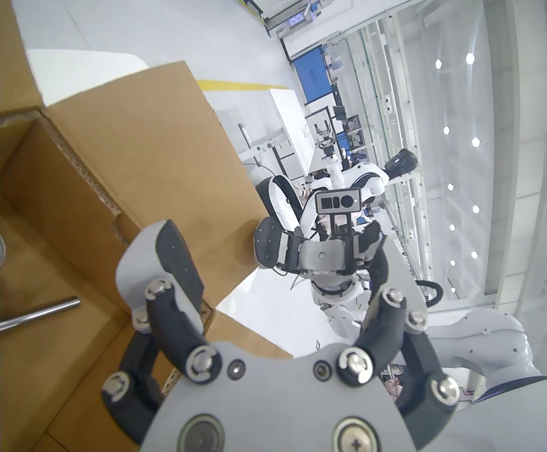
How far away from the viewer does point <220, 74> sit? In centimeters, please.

207.9 cm.

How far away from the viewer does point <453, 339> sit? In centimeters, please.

39.0 cm.

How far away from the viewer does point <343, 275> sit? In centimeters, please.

22.9 cm.

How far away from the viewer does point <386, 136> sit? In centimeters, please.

573.9 cm.

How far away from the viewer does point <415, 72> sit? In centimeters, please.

478.6 cm.

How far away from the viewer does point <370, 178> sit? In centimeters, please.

161.7 cm.

